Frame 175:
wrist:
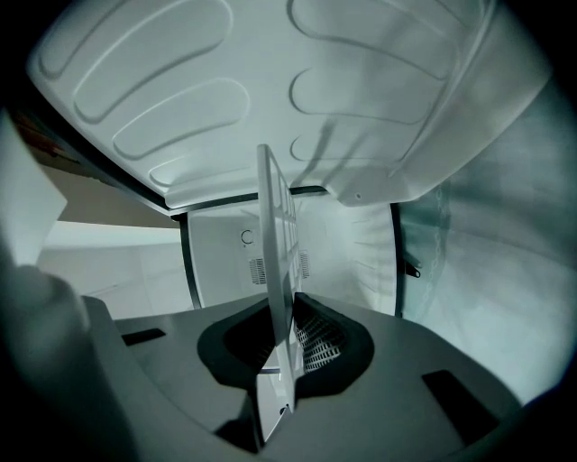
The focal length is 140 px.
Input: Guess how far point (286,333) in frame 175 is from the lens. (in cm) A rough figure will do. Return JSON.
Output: {"answer_cm": 8}
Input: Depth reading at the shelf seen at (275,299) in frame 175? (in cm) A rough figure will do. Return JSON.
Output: {"answer_cm": 8}
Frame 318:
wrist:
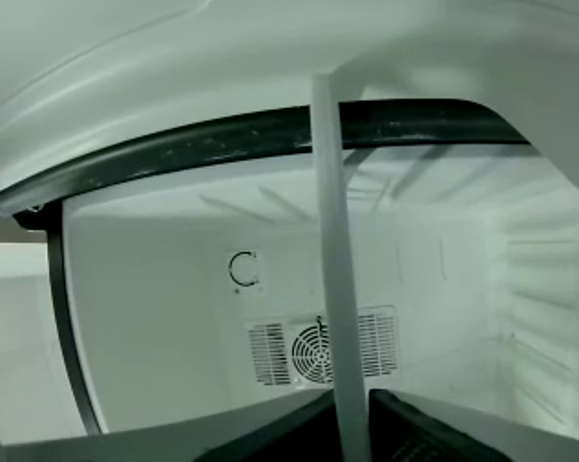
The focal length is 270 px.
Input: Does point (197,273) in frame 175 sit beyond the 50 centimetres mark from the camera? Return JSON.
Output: {"answer": false}
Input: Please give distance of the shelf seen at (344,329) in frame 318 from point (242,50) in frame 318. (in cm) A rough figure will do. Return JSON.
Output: {"answer_cm": 9}
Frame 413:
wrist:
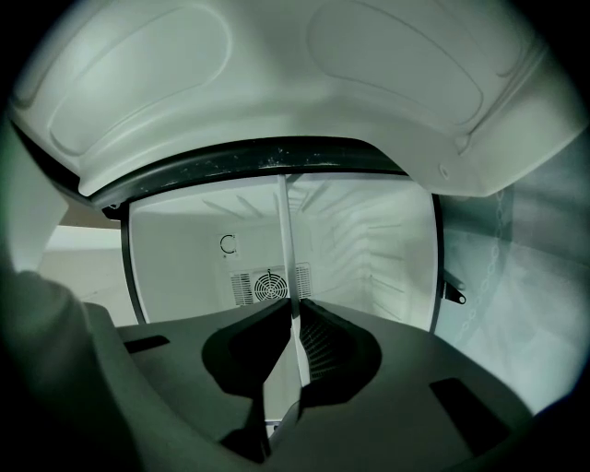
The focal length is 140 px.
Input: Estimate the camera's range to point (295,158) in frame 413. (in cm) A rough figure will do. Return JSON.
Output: {"answer_cm": 9}
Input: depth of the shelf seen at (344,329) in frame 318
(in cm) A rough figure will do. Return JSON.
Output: {"answer_cm": 8}
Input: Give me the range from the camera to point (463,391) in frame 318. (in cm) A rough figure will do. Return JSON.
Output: {"answer_cm": 30}
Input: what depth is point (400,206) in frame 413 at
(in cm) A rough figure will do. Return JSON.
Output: {"answer_cm": 21}
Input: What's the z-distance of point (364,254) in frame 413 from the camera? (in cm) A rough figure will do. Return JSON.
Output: {"answer_cm": 34}
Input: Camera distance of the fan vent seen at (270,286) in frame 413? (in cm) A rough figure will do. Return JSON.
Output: {"answer_cm": 33}
